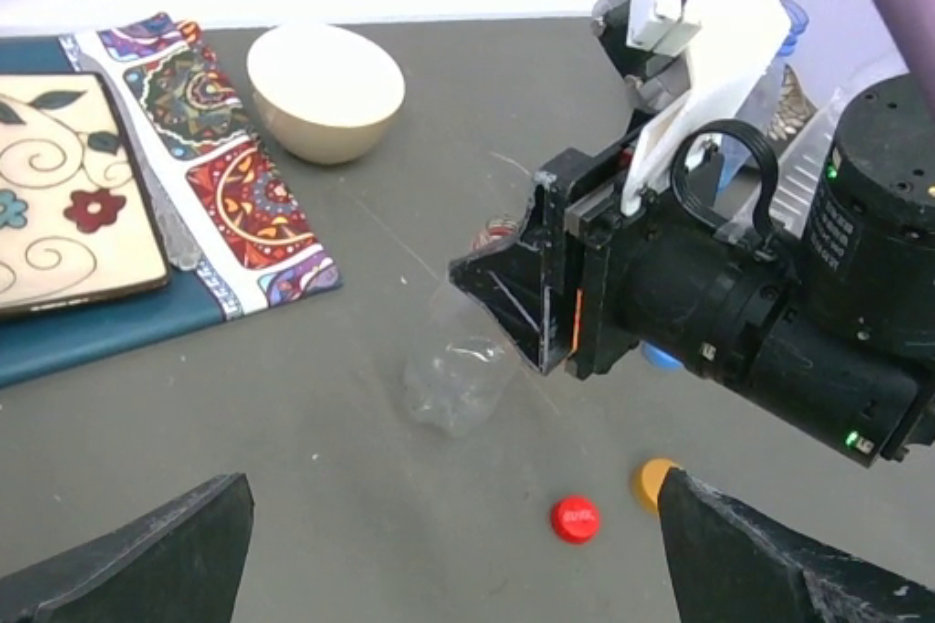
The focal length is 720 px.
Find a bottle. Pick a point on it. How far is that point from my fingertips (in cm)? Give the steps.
Where the fingertips would meet: pixel (452, 489), depth ≈ 14.9 cm
Bottle: pixel (461, 360), depth ≈ 48.0 cm
Ahead = object depth - fingertip depth = 48.0 - 14.9 = 33.1 cm
Right of the fingertips ≈ 0.8 cm
Down from the fingertips ≈ -4.4 cm
Total distance = sqrt(ahead^2 + right^2 + down^2) = sqrt(33.1^2 + 0.8^2 + (-4.4)^2) = 33.4 cm
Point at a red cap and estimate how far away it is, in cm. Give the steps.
Position in the image: (574, 516)
Opposite edges: (558, 502), (592, 536)
Span in the image = sqrt((592 - 558)^2 + (536 - 502)^2) = 48 px
True span ≈ 3.0 cm
Distance = focal length * true span / span in the image = 720 * 3.0 / 48 = 45.0 cm
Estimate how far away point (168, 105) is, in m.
0.55
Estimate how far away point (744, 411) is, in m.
0.55
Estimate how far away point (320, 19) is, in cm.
68.7
